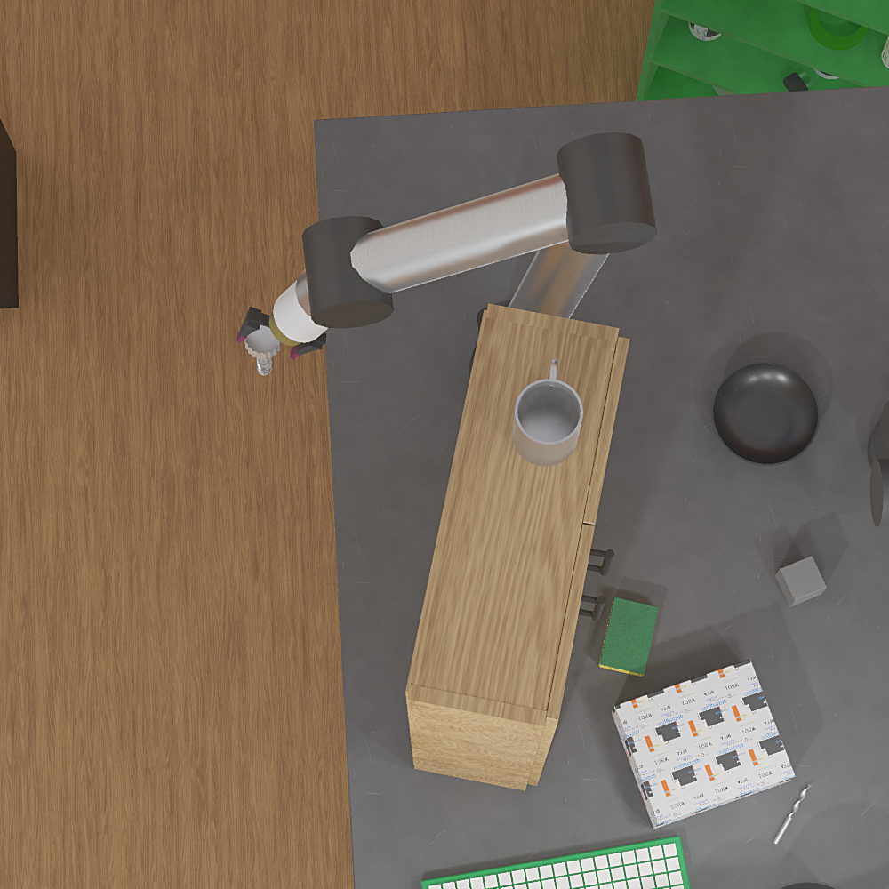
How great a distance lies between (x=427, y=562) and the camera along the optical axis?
319.6cm

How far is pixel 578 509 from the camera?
2.58m

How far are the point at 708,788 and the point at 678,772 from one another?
0.149 feet

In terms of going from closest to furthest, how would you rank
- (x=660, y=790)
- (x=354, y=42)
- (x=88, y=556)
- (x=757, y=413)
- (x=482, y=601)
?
(x=482, y=601), (x=660, y=790), (x=757, y=413), (x=88, y=556), (x=354, y=42)

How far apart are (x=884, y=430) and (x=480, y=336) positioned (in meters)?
0.79

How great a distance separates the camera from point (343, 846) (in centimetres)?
395.2

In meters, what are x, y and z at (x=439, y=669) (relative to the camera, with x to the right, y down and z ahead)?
(-0.005, 0.252, 2.531)

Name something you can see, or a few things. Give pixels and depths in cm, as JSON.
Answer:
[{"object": "cube", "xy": [800, 580], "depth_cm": 313.8}, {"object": "mug", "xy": [547, 420], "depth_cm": 260.3}]

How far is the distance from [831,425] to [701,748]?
520 millimetres

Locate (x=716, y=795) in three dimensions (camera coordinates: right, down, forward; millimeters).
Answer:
(365, 472, 3045)

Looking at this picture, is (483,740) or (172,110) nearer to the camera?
(483,740)

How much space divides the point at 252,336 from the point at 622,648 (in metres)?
0.68

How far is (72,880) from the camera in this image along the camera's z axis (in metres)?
3.94

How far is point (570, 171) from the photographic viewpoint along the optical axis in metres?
2.59

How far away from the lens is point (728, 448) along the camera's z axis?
3208 millimetres

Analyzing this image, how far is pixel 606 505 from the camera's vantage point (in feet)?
10.55

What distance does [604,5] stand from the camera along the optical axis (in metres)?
4.37

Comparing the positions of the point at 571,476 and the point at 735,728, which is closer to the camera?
the point at 571,476
